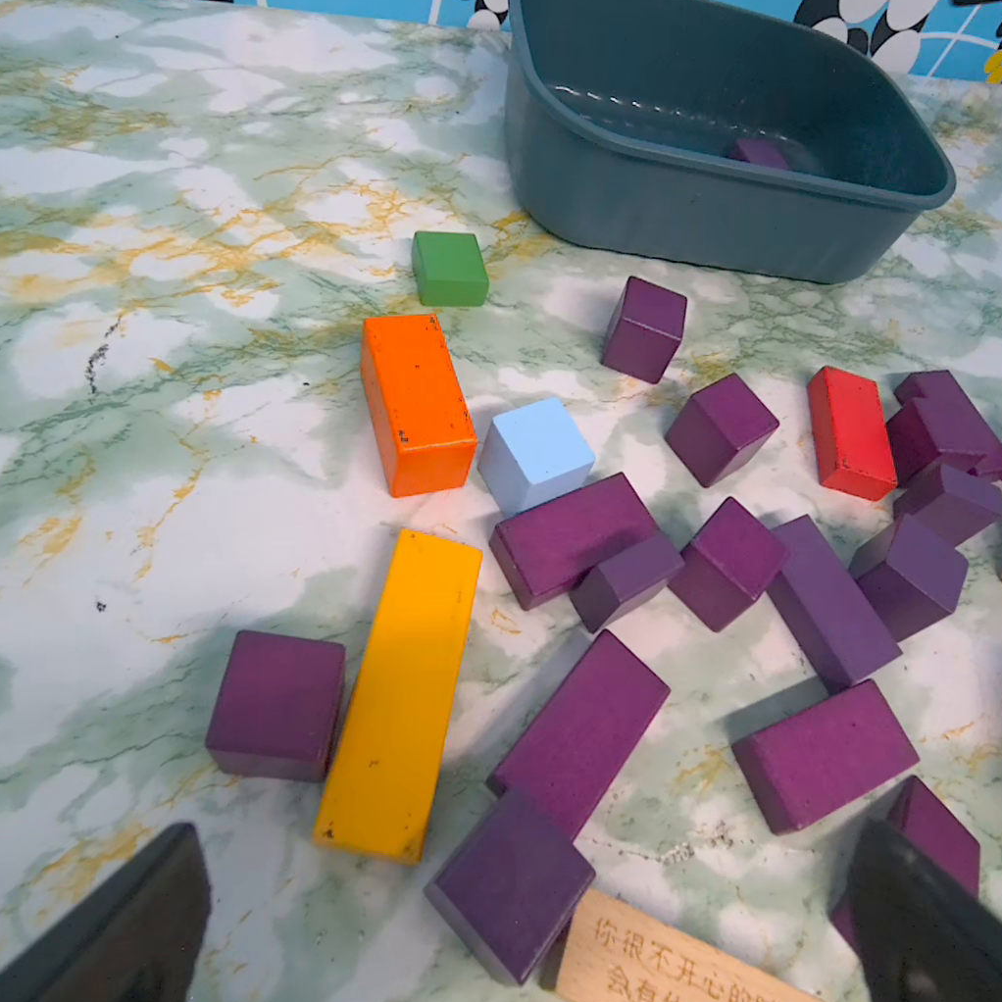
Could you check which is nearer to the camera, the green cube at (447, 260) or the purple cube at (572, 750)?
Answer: The purple cube.
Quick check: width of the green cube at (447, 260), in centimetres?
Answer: About 3.3 cm.
